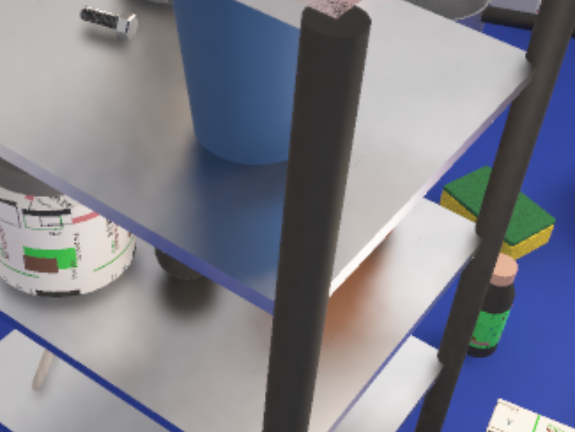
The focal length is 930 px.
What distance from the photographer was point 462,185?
3.425 feet

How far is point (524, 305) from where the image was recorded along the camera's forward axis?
0.963m

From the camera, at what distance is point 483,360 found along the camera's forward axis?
0.905 meters

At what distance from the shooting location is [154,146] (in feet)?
1.469

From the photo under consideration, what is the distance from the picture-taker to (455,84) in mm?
506

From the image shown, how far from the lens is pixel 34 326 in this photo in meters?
0.537

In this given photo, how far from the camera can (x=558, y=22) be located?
50.3 centimetres
